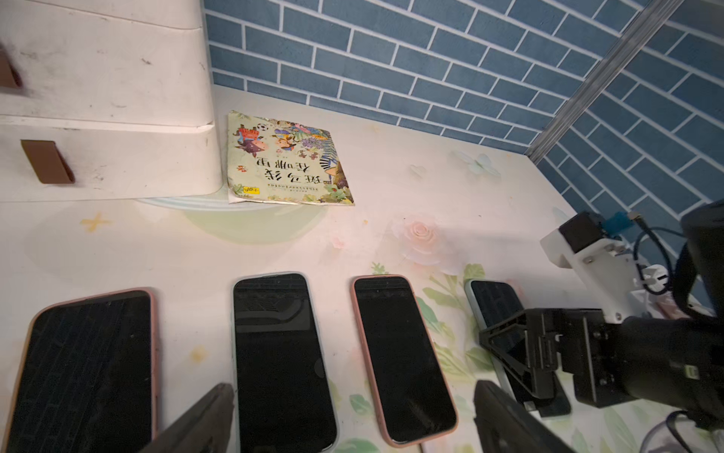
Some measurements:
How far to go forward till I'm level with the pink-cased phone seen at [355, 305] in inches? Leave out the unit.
6
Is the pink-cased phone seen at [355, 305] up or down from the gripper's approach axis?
down
